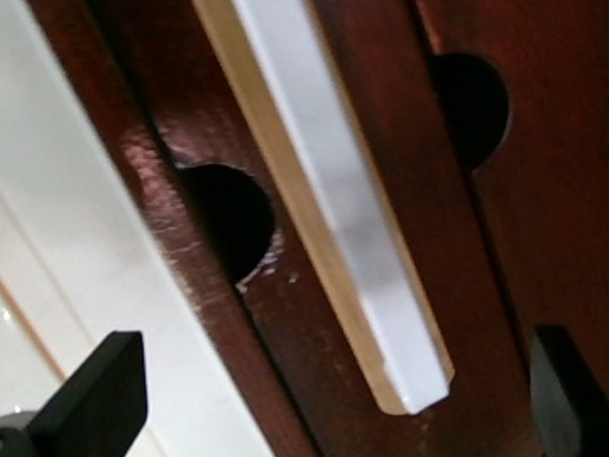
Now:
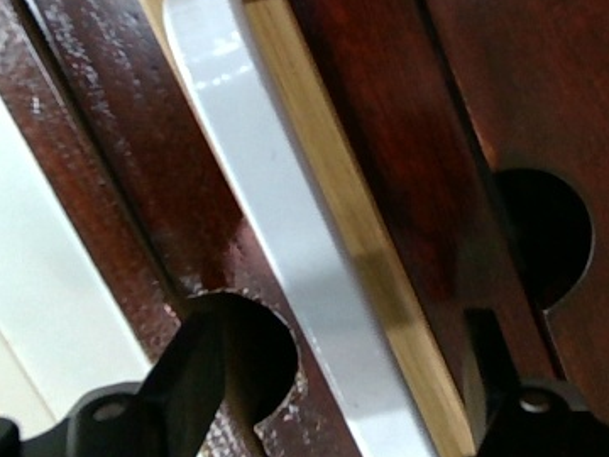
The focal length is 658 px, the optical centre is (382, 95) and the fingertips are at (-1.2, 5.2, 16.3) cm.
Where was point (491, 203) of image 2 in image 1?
[433, 85]
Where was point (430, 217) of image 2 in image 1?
[386, 96]
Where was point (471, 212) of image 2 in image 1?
[418, 92]
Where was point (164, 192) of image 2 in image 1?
[164, 73]
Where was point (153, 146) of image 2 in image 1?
[155, 32]
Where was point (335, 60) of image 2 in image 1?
out of view
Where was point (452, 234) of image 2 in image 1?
[403, 110]
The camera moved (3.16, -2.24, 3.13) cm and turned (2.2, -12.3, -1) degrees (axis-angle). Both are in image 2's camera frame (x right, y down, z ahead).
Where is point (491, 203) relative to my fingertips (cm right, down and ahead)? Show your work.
In image 1: (433, 85)
Lens distortion: small
Corrected for the turn = (433, 85) rotated by (-2.2, 12.3, 1) degrees = (580, 113)
Disparity in y = 113 - 203 = -90 px
Pixels from centre = 113 - 95 = 18 px
Depth = (focal length × move down - pixels from centre × move ahead) / disparity = (658 × (-2.24) - 18 × 3.13) / (-90) = (-1473.92 - 56.34) / (-90) = -1530.26 / (-90) = 17.0 cm
Right of the camera = (x - centre x) × depth / focal length = (491 - 382) × 17.0 / 658 = 2.8 cm
Down from the camera = (y - centre y) × depth / focal length = (203 - 95) × 17.0 / 658 = 2.8 cm
From the fingertips = (right, down, depth) - fingertips = (2.8, 2.8, 17.0) - (-1.2, 5.2, 16.3) = (4.0, -2.4, 0.7) cm
Between the fingers? no
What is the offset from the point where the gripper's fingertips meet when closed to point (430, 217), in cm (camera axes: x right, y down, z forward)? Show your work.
In image 1: (386, 96)
Lens distortion: small
Corrected for the turn = (386, 96) rotated by (-2.2, 12.3, 1) degrees = (529, 123)
Disparity in x = 529 - 430 = 99 px
Pixels from centre = 529 - 382 = 147 px
Depth = (focal length × move right - pixels from centre × move ahead) / disparity = (658 × 3.16 - 147 × 3.13) / 99 = (2079.28 - 460.11) / 99 = 1619.17 / 99 = 16.4 cm
Right of the camera = (x - centre x) × depth / focal length = (430 - 382) × 16.4 / 658 = 1.2 cm
Down from the camera = (y - centre y) × depth / focal length = (217 - 95) × 16.4 / 658 = 3.0 cm
From the fingertips = (right, down, depth) - fingertips = (1.2, 3.0, 16.4) - (-1.2, 5.2, 16.3) = (2.4, -2.2, 0.1) cm
Between the fingers? no
